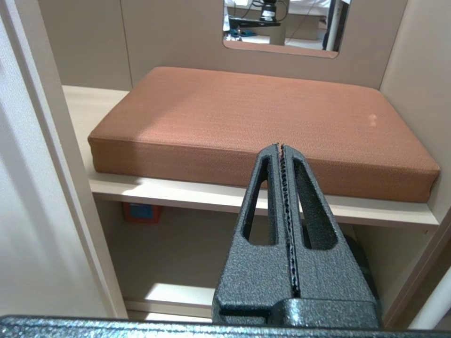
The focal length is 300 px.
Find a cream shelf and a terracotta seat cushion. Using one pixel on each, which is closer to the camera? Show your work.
Cream shelf: pixel (183, 190), depth ≈ 59.8 cm
Terracotta seat cushion: pixel (258, 123), depth ≈ 65.8 cm
Compare the depths: 59.8 < 65.8
Answer: cream shelf
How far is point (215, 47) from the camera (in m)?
0.90
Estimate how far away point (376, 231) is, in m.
0.88
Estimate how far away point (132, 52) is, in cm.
92.0
